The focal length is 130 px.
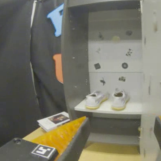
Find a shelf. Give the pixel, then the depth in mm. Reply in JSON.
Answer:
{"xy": [133, 108], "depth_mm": 585}

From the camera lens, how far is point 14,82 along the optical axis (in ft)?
3.561

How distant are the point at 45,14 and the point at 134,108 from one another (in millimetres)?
1305

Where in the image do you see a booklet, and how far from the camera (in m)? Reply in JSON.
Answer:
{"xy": [53, 120], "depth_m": 0.918}

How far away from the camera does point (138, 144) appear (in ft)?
1.810

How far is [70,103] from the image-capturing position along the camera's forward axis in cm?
66.3

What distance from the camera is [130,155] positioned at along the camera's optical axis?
0.614 meters

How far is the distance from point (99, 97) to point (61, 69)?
0.585m

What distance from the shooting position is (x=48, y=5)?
118.0 centimetres

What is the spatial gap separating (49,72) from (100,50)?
0.600m

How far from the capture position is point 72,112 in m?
0.688

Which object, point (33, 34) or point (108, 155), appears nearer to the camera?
point (108, 155)

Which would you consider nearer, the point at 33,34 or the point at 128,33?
the point at 128,33

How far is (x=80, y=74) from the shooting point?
2.482 feet

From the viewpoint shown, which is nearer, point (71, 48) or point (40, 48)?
point (71, 48)

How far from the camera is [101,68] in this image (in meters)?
0.816

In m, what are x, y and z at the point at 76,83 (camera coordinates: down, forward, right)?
(0.019, 0.716, -0.022)

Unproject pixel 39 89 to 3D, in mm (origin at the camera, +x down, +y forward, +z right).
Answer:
(111, 1285, -417)

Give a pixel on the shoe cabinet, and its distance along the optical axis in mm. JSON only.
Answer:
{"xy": [74, 53], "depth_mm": 682}

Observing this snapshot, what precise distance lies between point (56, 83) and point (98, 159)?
0.804 meters
